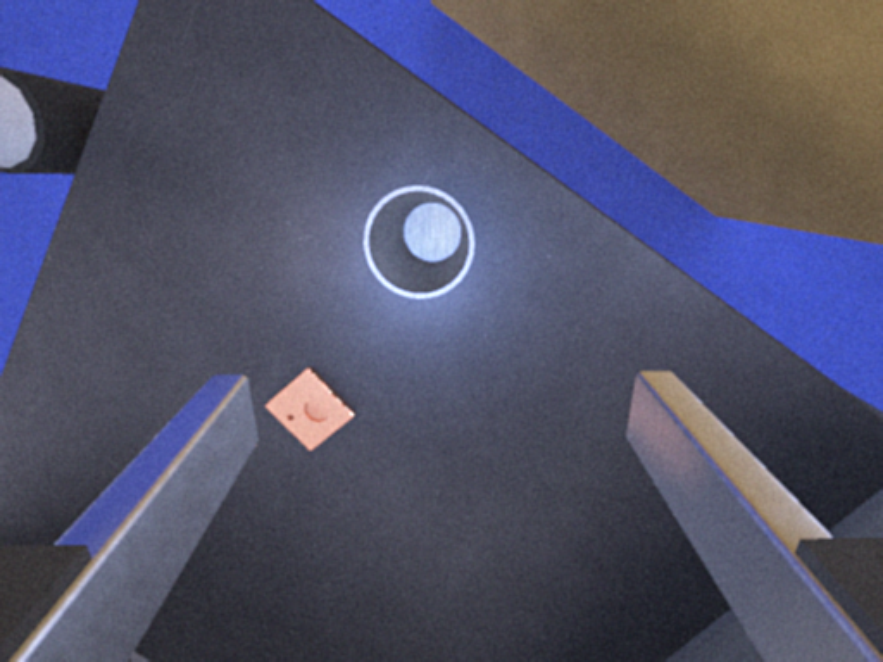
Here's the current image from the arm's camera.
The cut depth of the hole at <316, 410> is 5 mm.
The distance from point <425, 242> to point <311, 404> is 205 mm.
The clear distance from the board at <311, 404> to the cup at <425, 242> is 151 mm.
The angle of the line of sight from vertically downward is 19 deg.
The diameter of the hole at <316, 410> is 26 mm.
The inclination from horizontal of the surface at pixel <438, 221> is 0 deg.
